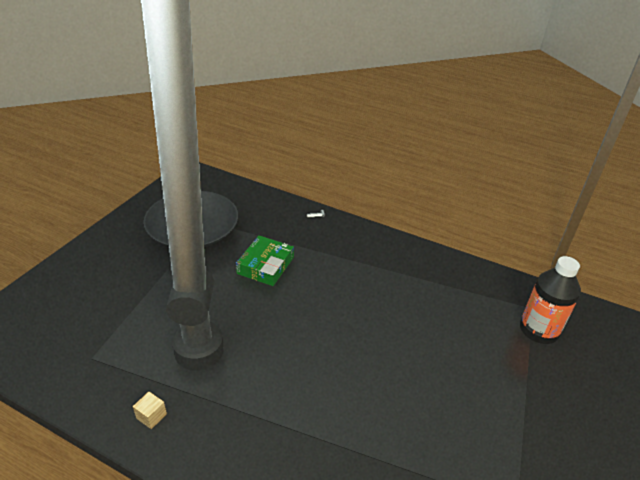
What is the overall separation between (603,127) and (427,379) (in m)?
3.227

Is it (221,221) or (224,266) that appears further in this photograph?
(221,221)

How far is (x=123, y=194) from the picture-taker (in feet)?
8.778

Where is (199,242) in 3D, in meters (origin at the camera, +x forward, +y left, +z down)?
(0.675, 0.148, 0.003)

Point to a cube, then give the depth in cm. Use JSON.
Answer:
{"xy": [149, 410], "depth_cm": 71.7}

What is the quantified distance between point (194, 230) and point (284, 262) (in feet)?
1.042

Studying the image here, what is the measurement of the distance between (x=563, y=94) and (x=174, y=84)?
3837 millimetres

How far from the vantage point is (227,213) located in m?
1.060

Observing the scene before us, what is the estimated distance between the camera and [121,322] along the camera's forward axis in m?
0.865

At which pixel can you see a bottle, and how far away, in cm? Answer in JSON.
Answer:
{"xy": [551, 302], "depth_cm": 81.4}

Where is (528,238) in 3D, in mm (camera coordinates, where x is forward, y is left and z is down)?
(2549, -966, -7)

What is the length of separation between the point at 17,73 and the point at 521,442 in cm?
344.0

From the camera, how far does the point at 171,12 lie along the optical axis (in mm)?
492

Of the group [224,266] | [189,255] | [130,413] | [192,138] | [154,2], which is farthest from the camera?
[224,266]

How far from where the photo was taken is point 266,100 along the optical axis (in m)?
3.529

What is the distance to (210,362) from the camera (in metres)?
0.795

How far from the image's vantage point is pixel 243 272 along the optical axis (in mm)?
949

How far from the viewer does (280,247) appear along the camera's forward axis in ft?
3.202

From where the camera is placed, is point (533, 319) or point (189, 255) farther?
point (533, 319)
